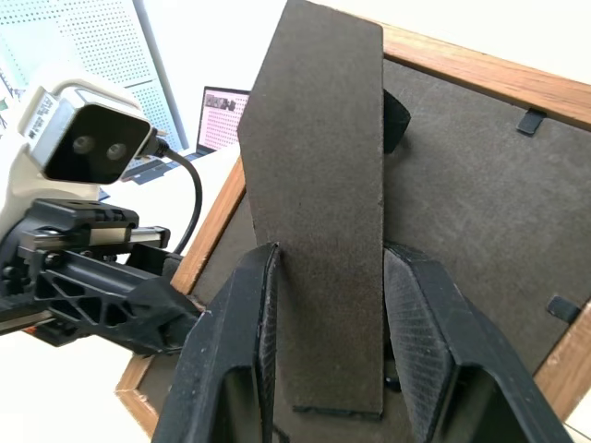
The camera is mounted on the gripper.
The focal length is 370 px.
Tell me how far into the scene the spot at (419, 257) sits, measured from the camera. Give it in inches.
Answer: 3.3 inches.
the spot at (46, 169) or the spot at (585, 96) nearer to camera
Answer: The spot at (585, 96).
How far does the camera sit from the spot at (409, 259) in inches?
Answer: 3.2 inches.
